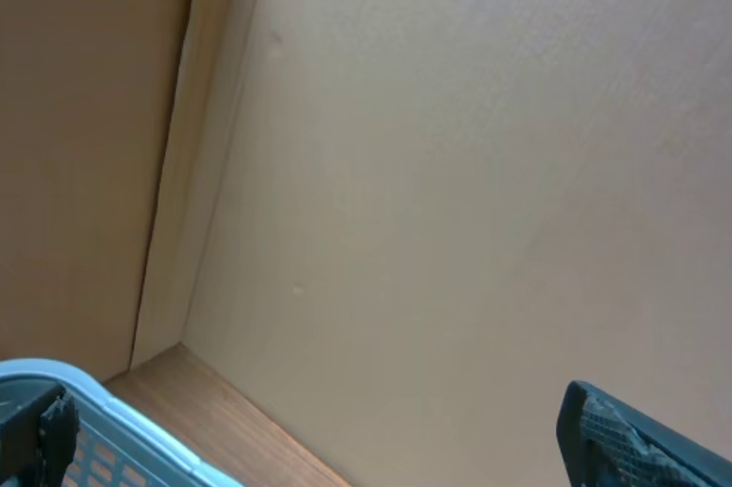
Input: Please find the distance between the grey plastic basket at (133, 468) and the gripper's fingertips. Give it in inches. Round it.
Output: 15 inches
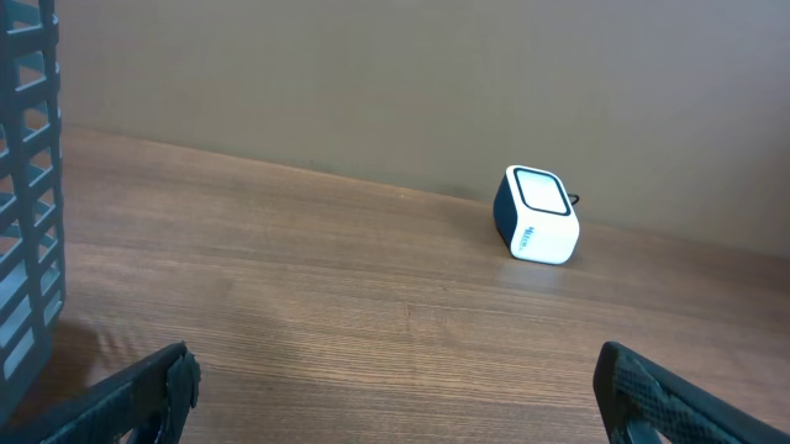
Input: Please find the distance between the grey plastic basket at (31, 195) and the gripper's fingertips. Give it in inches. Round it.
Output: 8 inches
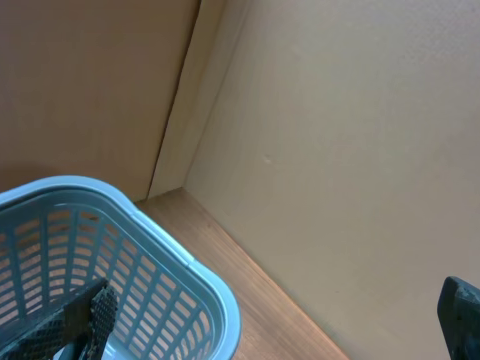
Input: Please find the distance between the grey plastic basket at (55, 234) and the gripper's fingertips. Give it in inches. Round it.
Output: 17 inches
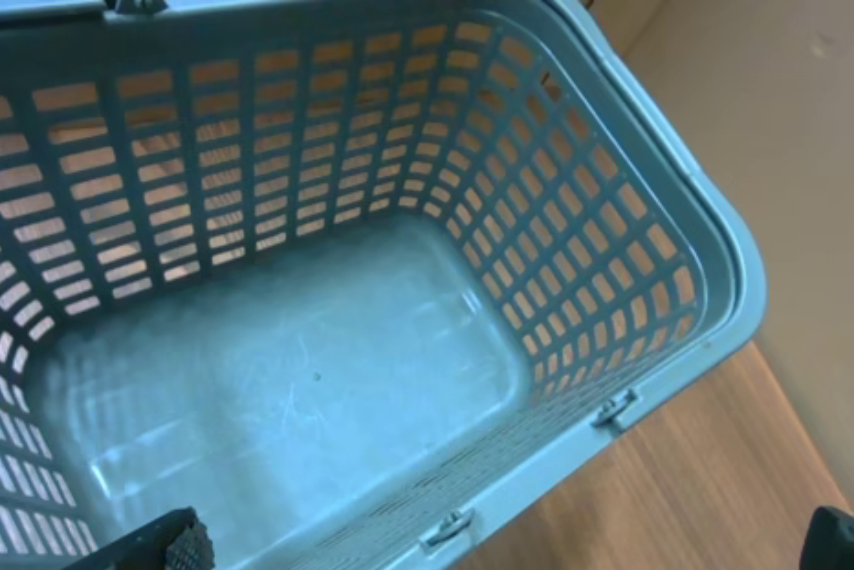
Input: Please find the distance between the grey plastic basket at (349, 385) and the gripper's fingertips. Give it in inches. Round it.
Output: 17 inches
